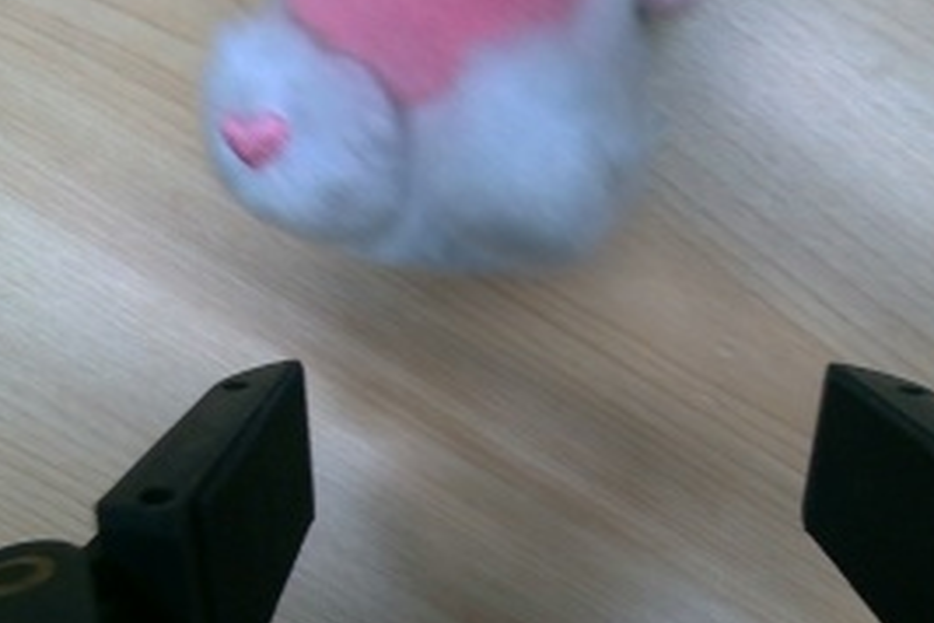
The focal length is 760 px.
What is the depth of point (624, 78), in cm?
8.1
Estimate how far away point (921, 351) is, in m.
0.128
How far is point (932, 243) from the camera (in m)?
0.125
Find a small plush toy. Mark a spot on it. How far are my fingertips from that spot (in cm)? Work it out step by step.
Where the fingertips would meet: pixel (555, 429), depth ≈ 11.2 cm
Small plush toy: pixel (428, 92), depth ≈ 7.6 cm
Ahead = object depth − fingertip depth = 7.6 − 11.2 = -3.6 cm
Right of the fingertips ≈ -1.6 cm
Down from the fingertips ≈ -3.6 cm
Total distance = √(ahead² + right² + down²) = √((-3.6)² + (-1.6)² + (-3.6)²) = 5.3 cm
